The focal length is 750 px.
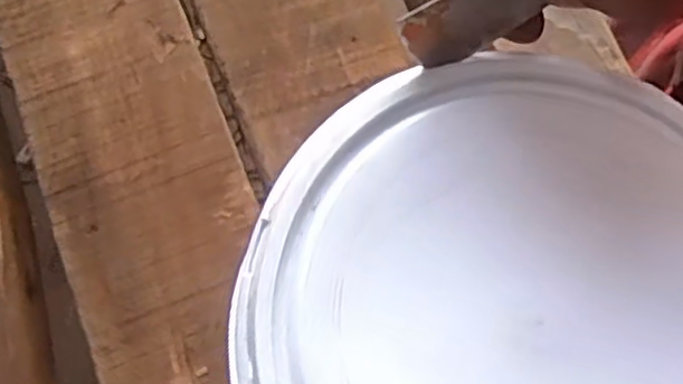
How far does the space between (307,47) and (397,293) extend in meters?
0.263

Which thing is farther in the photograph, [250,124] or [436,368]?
[250,124]

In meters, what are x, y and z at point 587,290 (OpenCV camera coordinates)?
(0.078, 0.031, 0.241)

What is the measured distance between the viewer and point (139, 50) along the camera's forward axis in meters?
0.458

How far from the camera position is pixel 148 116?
1.470ft

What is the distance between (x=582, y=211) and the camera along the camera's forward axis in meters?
0.247

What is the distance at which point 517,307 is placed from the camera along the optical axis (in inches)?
9.39

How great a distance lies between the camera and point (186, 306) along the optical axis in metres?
0.423

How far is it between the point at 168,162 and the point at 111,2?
11.2 cm

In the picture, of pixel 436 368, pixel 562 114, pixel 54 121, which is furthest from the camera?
pixel 54 121

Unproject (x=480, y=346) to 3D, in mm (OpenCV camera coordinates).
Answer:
(43, 47, 234)

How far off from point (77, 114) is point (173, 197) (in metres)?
0.078

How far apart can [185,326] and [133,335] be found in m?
0.028

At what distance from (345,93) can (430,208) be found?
23.0cm

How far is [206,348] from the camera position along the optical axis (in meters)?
0.416

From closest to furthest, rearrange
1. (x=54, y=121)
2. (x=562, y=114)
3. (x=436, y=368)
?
(x=436, y=368) < (x=562, y=114) < (x=54, y=121)

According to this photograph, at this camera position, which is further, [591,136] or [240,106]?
[240,106]

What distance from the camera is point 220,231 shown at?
1.419 ft

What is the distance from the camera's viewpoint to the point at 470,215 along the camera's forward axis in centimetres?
24.4

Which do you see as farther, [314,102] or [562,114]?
[314,102]

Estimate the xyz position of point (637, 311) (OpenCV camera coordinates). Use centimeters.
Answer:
(9.4, 3.8, 24.0)

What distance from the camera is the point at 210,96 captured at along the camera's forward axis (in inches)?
17.71

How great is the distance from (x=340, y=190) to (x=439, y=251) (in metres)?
0.037
